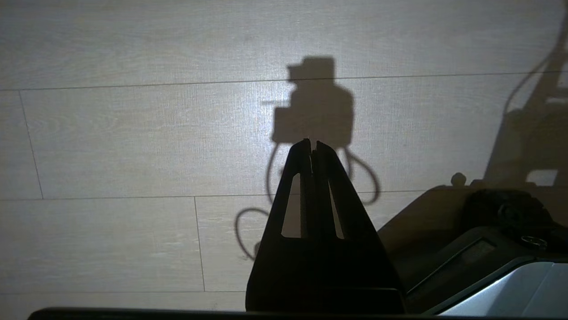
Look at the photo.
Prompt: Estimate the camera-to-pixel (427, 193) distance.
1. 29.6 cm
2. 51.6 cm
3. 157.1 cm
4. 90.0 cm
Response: 2

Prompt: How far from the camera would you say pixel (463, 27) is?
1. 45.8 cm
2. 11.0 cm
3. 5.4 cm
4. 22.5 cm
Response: 1

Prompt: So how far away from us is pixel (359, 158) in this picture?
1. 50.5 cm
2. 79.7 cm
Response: 1

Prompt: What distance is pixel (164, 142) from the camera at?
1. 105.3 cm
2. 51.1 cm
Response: 2

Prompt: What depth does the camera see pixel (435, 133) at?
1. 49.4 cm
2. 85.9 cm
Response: 1

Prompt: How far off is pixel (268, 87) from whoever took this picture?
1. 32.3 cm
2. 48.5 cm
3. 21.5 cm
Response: 2

